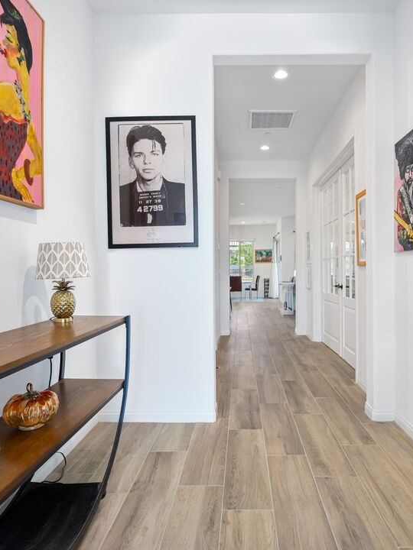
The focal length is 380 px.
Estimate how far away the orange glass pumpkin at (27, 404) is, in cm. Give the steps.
Opposite edges: (2, 408), (58, 408)
Physical size ≈ 20.6 cm
Size in pixels = 58 - 2 = 56 px
Depth = focal length × physical size / size in pixels = 380 × 20.6 / 56 = 139.8 cm
